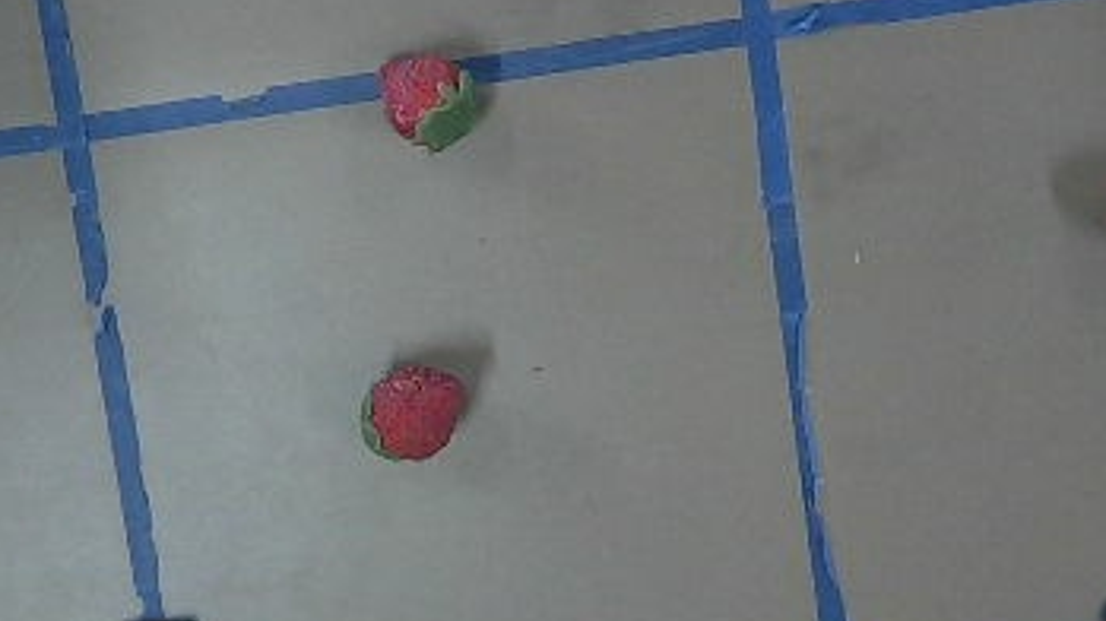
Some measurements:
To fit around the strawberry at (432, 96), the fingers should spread 0.029 m.
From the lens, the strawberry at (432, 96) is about 0.490 m away.
